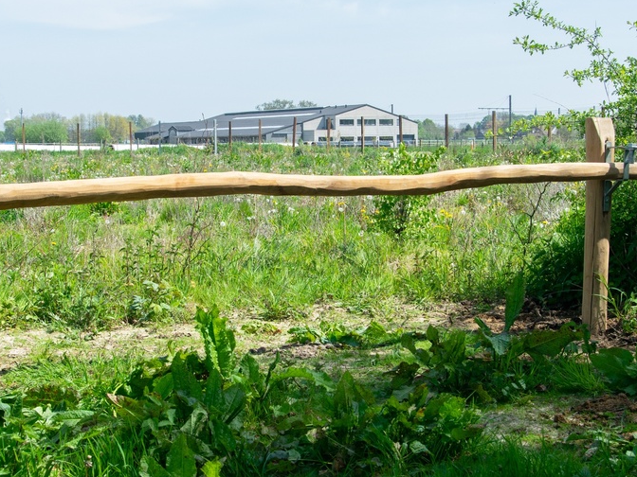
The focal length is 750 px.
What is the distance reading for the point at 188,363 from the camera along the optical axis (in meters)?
3.41

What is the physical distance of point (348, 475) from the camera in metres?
2.65

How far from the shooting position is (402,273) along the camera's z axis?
6192mm

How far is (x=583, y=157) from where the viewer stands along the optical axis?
6346 millimetres

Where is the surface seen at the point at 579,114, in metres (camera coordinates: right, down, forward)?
(2.05, -0.98, 5.90)

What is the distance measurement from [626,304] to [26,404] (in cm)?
357

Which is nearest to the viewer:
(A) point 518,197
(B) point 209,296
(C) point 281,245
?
(B) point 209,296

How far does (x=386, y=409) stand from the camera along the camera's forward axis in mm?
2868

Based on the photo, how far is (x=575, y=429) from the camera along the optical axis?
3.21m

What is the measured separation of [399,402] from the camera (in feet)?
9.94

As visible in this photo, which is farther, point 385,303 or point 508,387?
point 385,303

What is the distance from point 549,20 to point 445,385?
12.1 feet

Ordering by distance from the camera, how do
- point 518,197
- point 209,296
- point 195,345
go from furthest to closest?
point 518,197, point 209,296, point 195,345

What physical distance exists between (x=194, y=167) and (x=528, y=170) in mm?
8444

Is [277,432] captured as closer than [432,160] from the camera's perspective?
Yes

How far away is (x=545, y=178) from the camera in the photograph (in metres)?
4.58

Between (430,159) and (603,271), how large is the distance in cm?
300

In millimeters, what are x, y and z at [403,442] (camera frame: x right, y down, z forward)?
(308, 743, 2767)

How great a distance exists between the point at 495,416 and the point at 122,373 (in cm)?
180

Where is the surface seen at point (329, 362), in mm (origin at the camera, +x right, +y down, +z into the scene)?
(60, 706, 4275)

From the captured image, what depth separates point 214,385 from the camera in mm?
2925

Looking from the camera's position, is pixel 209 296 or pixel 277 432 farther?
pixel 209 296

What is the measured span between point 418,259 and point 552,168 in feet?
7.25
